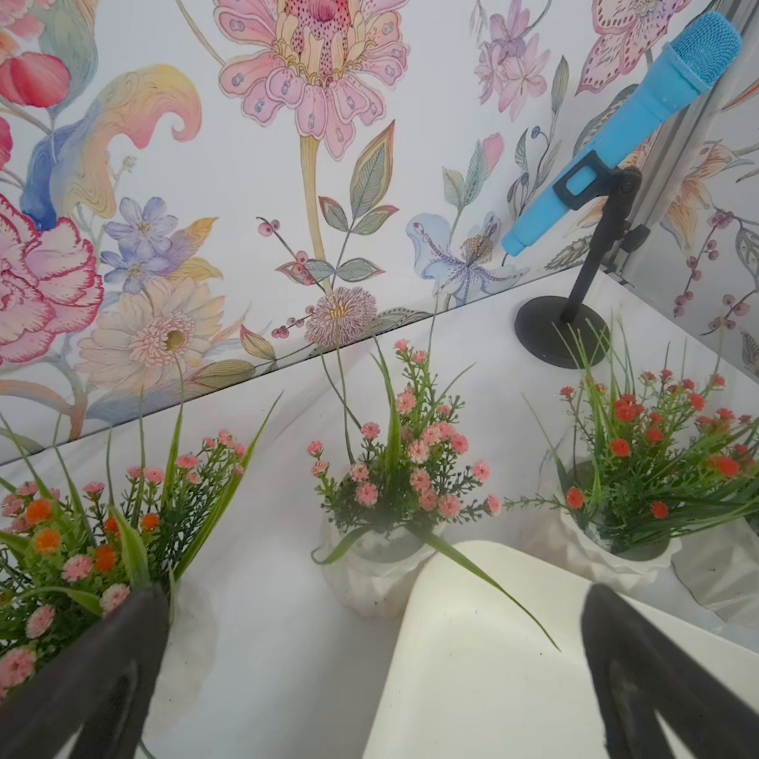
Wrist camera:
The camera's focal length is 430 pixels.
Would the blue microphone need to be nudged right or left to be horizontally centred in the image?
Left.
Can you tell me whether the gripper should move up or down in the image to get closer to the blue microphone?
Up.
